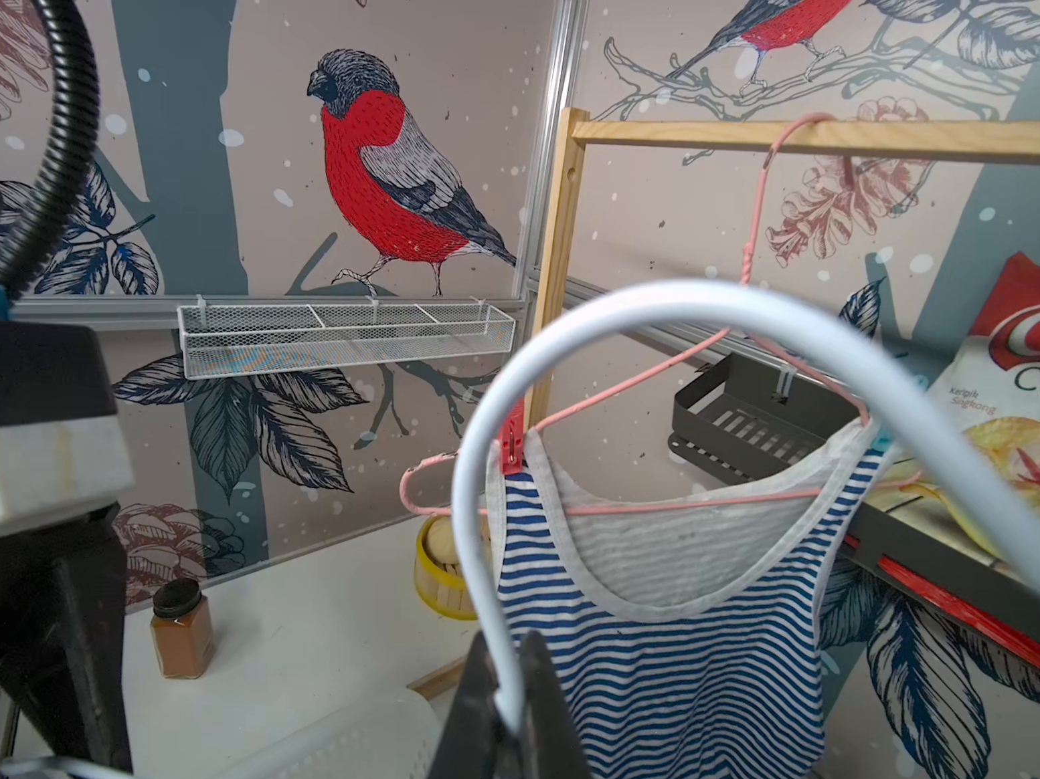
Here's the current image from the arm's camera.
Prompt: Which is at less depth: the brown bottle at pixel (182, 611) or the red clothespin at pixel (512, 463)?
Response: the red clothespin

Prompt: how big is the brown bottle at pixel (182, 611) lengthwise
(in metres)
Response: approximately 0.111 m

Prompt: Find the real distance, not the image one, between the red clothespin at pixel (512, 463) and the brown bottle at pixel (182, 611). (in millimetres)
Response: approximately 458 mm

